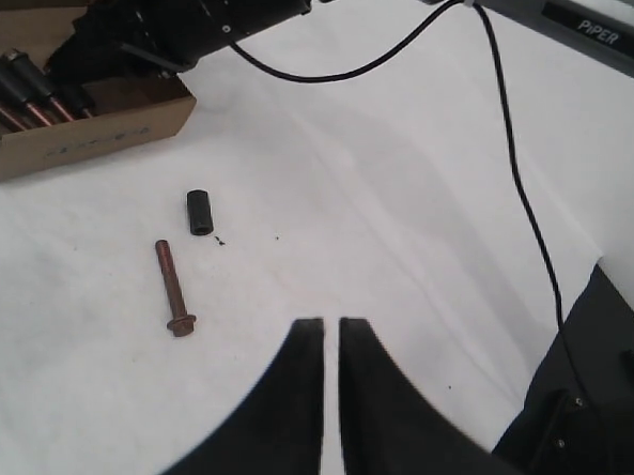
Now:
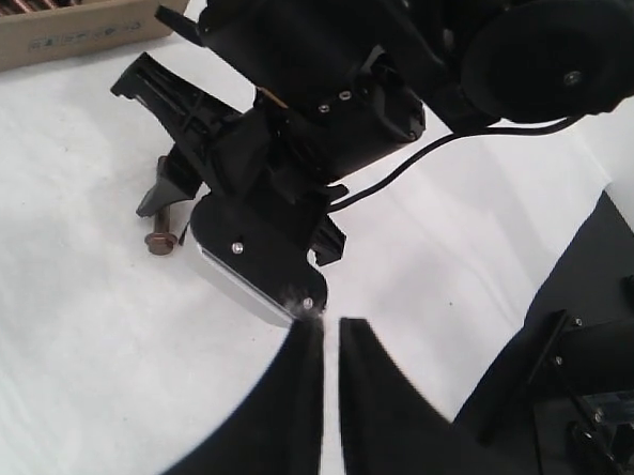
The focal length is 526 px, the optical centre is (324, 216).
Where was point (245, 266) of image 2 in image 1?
moved
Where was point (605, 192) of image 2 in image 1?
[598, 265]
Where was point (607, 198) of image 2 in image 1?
[601, 272]
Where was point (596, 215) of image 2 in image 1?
[590, 290]
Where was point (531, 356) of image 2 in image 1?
[534, 440]
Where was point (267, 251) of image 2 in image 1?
moved
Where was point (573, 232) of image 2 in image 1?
[568, 308]
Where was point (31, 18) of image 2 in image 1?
[46, 132]
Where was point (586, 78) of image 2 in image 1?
moved
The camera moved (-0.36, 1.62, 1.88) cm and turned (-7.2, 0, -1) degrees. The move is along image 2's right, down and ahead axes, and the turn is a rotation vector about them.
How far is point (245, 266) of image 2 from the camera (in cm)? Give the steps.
In image 1: it moved, so can't triangulate
Estimated depth ~ 22.6 cm
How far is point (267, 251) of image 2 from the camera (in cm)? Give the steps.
In image 1: it moved, so can't triangulate
Estimated depth ~ 23.4 cm
